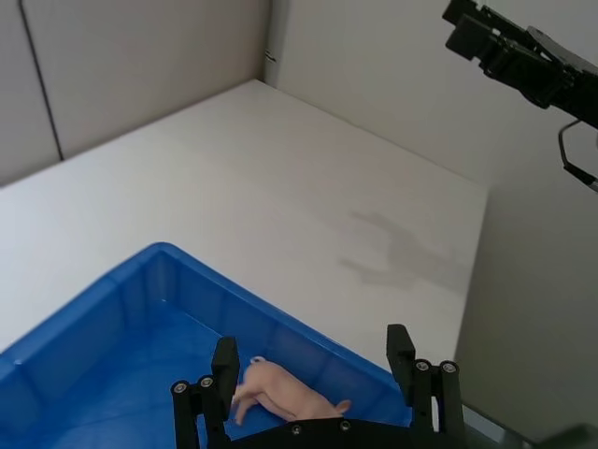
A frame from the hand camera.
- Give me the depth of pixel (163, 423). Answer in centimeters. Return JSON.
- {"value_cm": 26}
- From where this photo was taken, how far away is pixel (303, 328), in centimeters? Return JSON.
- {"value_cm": 27}
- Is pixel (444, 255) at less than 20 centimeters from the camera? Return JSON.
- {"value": false}
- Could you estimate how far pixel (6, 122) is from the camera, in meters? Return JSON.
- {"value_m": 0.37}
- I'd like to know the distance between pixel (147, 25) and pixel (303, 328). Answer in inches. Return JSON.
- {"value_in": 17}
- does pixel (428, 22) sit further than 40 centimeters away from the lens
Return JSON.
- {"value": true}
